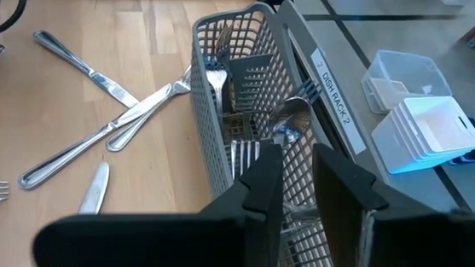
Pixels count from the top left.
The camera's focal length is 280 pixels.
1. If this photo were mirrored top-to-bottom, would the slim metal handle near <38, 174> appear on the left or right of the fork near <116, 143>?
left
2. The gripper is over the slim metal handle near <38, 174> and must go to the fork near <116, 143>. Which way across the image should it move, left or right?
right
